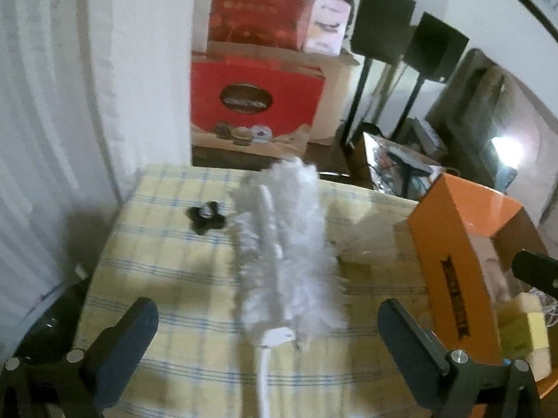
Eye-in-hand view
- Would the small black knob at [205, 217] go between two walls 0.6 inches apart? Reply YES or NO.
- NO
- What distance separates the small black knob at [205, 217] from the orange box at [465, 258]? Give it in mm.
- That's roughly 281 millimetres.
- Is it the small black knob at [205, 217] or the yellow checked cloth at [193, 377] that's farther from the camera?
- That's the small black knob.
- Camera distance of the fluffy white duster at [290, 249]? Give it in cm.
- Close to 22 centimetres.
